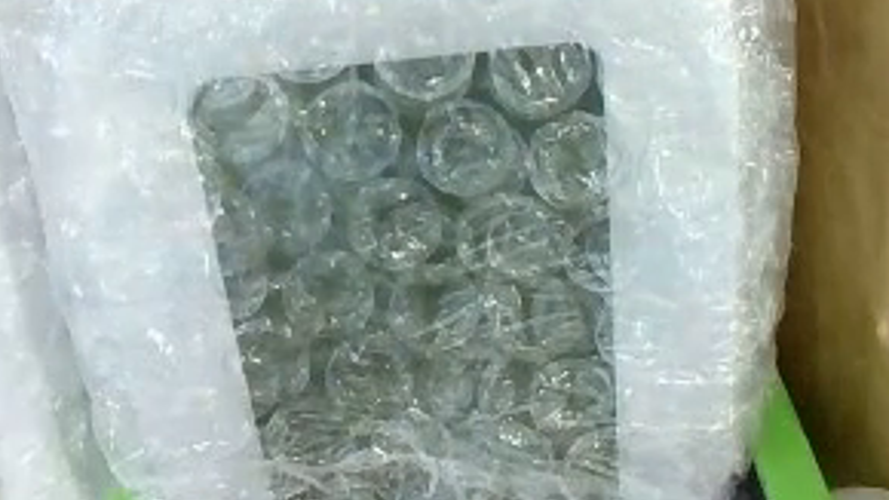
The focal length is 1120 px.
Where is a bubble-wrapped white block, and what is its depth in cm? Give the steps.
Position in the image: (421, 354)
Edge pixels: (47, 220), (786, 220)
Apparent size = 786 - 47 = 739 px
Real size ~ 7.6 cm
Distance from the camera = focal length * real size / apparent size = 1120 * 7.6 / 739 = 11.5 cm
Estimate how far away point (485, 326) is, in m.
0.11
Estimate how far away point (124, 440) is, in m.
0.11
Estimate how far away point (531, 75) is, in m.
0.10
